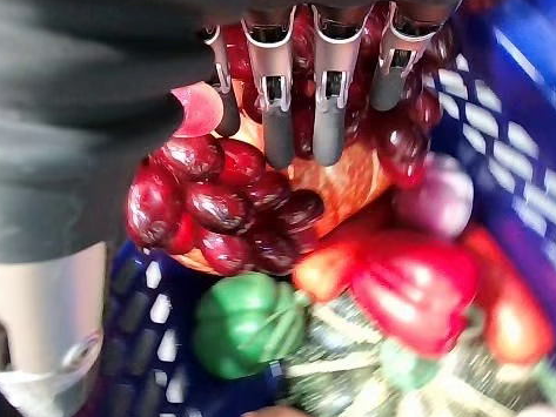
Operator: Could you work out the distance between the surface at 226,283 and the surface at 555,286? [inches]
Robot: 8.5 in
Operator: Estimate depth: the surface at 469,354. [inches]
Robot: 10.3 in
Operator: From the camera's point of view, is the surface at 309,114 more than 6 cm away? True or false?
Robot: true
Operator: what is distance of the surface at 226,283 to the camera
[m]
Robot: 0.277 m
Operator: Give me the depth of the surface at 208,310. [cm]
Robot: 27.3 cm
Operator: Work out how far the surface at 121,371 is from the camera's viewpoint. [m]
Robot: 0.220 m
